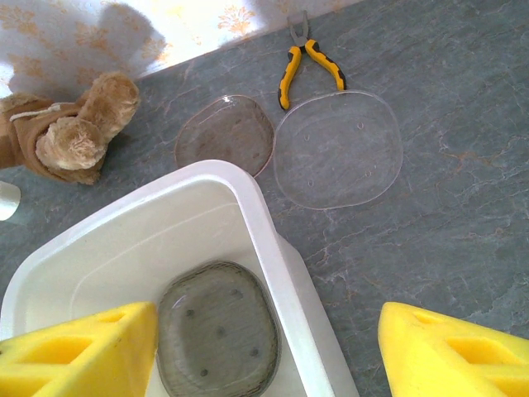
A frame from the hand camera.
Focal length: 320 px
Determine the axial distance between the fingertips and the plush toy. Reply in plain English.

31.0cm more.

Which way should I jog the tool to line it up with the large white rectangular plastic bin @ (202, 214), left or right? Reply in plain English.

That's left.

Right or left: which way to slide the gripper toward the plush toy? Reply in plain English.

Left, as far as I can tell.

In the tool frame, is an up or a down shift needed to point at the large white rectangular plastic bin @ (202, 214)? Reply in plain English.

Go down.

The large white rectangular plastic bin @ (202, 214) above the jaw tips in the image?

Yes.

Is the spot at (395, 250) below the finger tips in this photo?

No.

